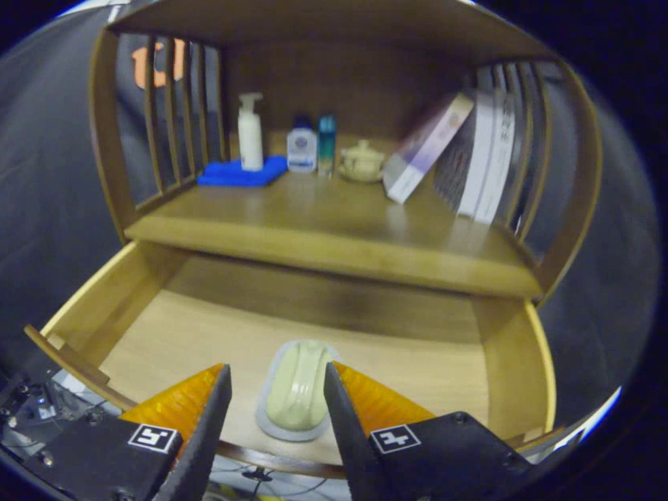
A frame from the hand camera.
Depth of the spot at pixel (250, 387) from the viewer? 21.8 cm.
The brown wooden countertop seen at (324, 222) from the spot at pixel (359, 268), distance? 9.9 cm.
Depth to the brown wooden countertop seen at (324, 222), please. 30.9 cm.
Depth-wise, which is further back, the spot at pixel (295, 177) or the spot at pixel (359, 268)? The spot at pixel (295, 177).
From the camera, how far is the spot at pixel (250, 199)? 35.6 cm.
What's the depth of the spot at pixel (264, 368) in this frame? 24.0 cm.
